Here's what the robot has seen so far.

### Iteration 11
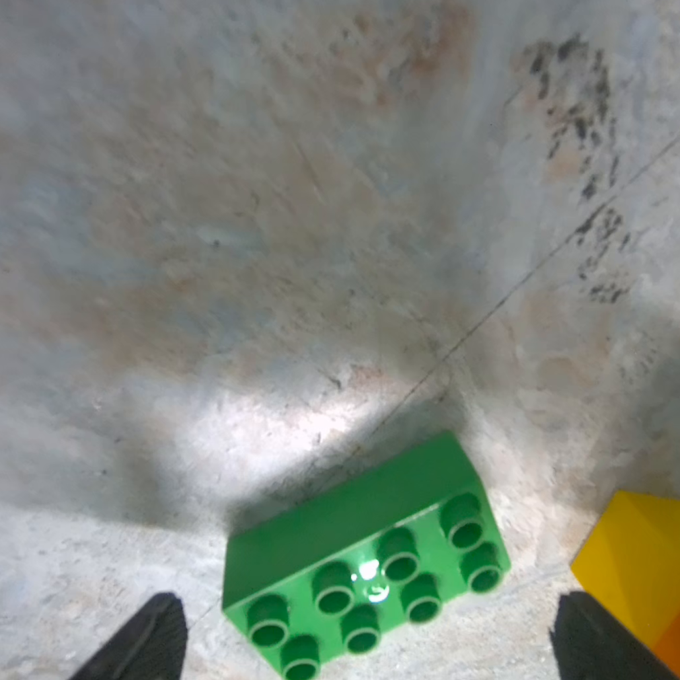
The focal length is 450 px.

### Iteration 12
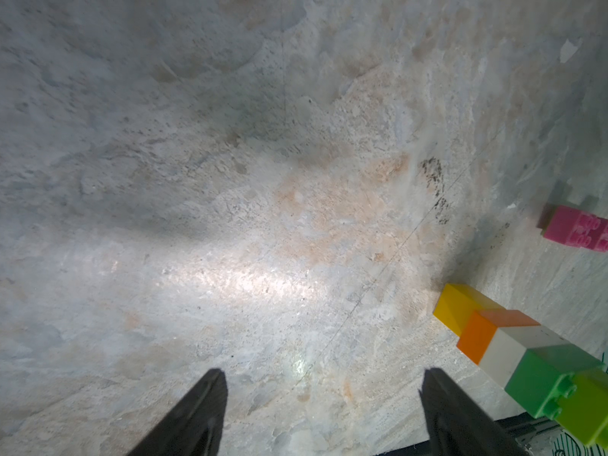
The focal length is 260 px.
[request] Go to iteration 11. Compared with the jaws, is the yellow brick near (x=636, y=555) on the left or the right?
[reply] I'd say right.
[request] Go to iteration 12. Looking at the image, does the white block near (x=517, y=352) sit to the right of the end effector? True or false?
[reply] true
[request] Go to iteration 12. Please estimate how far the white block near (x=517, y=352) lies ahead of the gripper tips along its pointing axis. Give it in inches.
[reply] Approx. 2.0 inches.
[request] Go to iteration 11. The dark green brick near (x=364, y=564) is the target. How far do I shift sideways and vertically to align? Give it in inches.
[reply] I'd say 0.0 inches left and 0.1 inches up.
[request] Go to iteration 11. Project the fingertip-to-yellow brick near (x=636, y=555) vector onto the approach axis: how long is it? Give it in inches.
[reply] It's 1.0 inches.
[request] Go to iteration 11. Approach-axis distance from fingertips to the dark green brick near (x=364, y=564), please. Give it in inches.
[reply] Around 0.3 inches forward.
